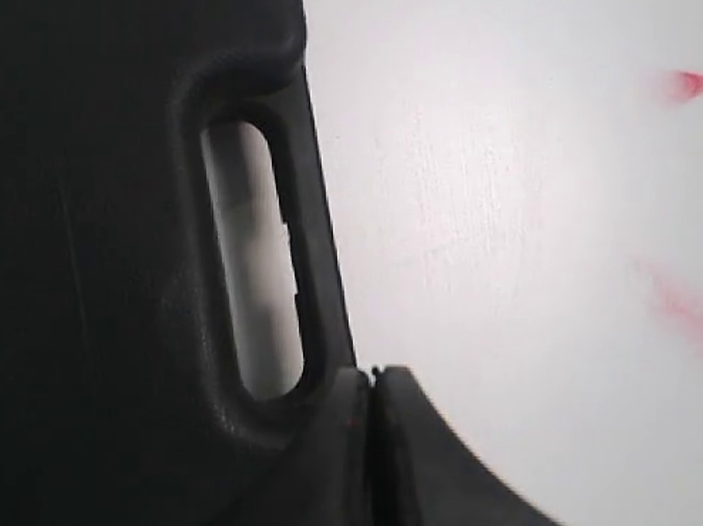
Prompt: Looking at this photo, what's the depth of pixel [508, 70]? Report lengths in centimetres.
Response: 31 centimetres.

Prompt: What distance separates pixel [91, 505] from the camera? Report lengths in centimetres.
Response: 18 centimetres.

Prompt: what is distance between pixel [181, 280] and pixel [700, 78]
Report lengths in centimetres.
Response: 27 centimetres.

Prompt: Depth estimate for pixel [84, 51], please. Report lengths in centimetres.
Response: 20 centimetres.

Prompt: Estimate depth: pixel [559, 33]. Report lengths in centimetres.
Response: 31 centimetres.

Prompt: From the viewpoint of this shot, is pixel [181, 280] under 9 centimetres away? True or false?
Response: False.

